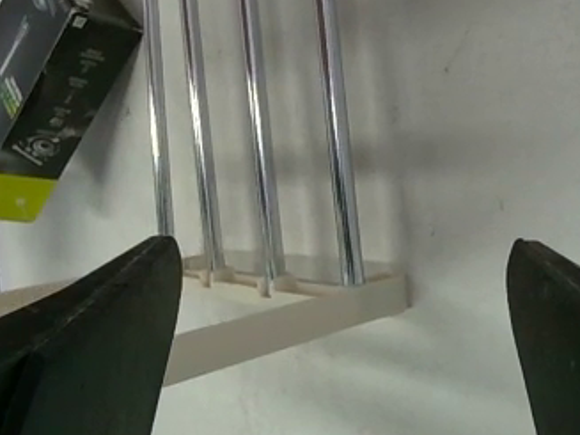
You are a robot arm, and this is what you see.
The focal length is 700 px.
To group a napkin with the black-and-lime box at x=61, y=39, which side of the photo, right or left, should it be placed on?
Left
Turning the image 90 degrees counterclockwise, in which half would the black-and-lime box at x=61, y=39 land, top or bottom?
Bottom
